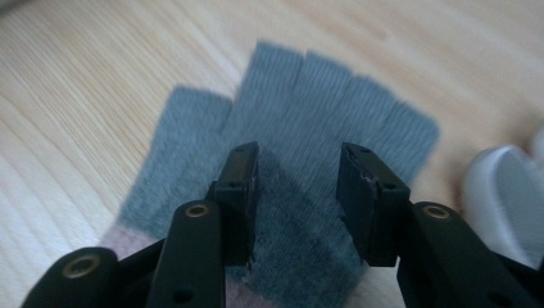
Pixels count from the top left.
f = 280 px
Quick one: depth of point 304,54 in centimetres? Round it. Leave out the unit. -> 14
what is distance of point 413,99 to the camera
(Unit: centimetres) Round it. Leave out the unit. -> 14
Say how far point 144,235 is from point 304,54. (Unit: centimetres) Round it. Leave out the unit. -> 11
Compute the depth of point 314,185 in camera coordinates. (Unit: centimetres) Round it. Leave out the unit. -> 10
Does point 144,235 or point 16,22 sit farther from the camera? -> point 16,22
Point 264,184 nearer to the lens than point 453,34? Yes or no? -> yes
